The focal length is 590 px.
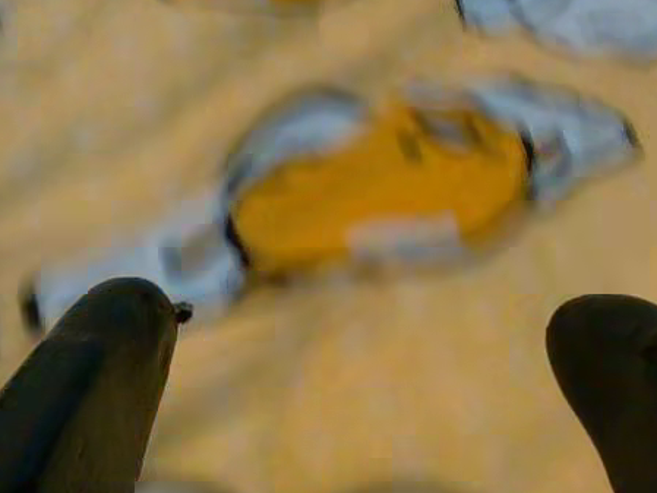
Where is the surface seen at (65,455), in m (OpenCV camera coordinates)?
(-0.028, 0.022, 0.061)

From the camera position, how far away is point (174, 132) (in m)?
0.27

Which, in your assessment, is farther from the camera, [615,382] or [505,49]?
[505,49]

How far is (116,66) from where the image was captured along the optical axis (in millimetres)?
284

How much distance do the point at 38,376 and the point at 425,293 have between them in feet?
0.57

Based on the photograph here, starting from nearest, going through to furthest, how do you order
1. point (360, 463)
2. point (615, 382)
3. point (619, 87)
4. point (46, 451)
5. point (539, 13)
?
point (46, 451)
point (615, 382)
point (360, 463)
point (619, 87)
point (539, 13)

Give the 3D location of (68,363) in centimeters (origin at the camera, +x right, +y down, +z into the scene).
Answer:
(-3.2, 1.4, 7.1)

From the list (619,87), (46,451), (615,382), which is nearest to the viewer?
(46,451)

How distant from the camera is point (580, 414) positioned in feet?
0.32

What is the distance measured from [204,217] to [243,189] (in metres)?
0.02

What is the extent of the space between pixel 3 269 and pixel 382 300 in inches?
5.66

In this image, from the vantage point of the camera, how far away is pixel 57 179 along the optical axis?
248 mm

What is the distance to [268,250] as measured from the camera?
0.24 meters

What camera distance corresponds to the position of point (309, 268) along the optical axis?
232mm

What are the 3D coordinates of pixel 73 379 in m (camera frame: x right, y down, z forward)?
(-0.030, 0.016, 0.068)

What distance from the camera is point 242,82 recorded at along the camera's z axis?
0.985 feet

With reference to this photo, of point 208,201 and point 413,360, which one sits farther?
point 208,201

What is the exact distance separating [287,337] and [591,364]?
0.14 metres

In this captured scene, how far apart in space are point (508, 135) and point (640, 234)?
0.08 meters

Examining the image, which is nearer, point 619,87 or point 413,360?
point 413,360

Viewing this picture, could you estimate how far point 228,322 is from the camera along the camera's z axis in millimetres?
216

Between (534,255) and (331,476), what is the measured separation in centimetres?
12.0

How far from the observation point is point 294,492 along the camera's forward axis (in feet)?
0.61
